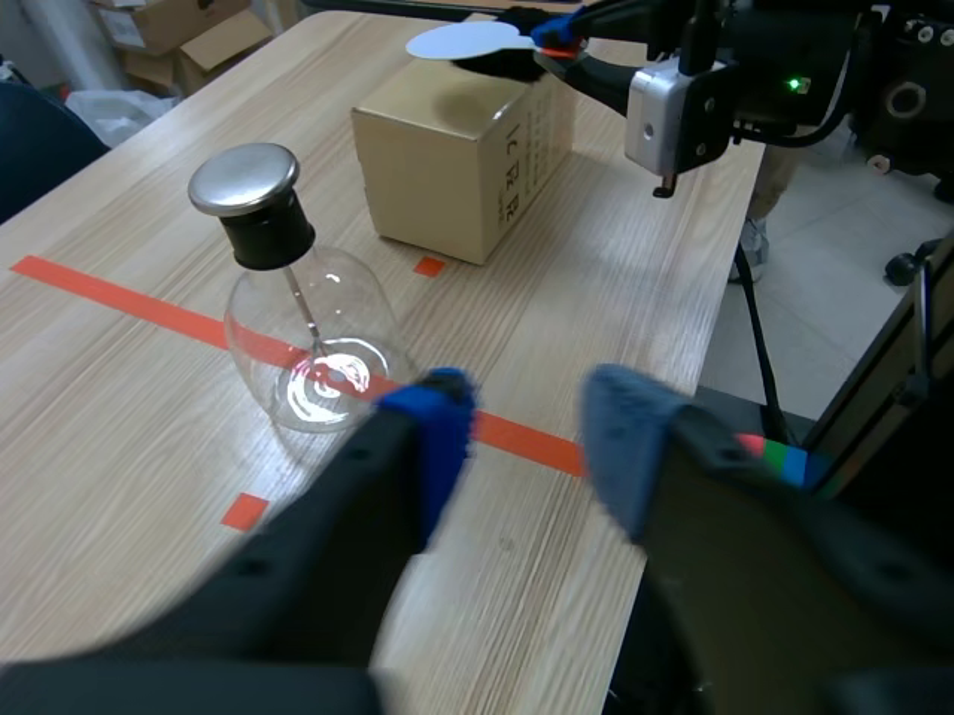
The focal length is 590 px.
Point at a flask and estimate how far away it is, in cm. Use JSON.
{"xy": [313, 338], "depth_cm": 30.4}
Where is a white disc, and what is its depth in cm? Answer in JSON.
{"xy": [462, 40], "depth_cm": 34.3}
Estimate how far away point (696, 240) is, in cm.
43.7
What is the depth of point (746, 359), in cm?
131.2
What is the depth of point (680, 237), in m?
0.44
